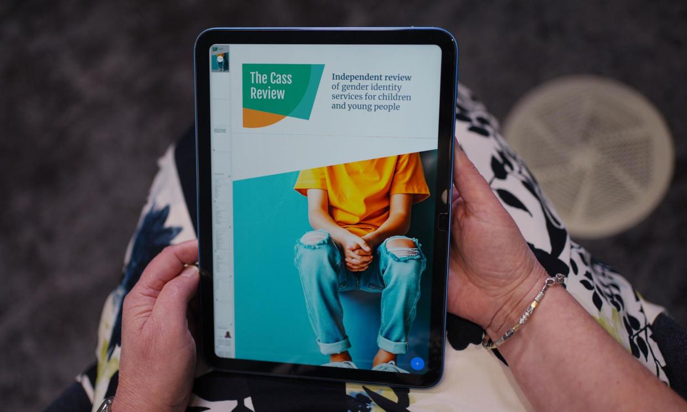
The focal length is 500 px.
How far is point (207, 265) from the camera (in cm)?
35.9
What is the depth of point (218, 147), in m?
0.347
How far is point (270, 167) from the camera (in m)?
0.342
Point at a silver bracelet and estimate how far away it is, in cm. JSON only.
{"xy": [524, 315], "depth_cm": 33.9}
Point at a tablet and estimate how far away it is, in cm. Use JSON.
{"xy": [326, 201], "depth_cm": 33.7}
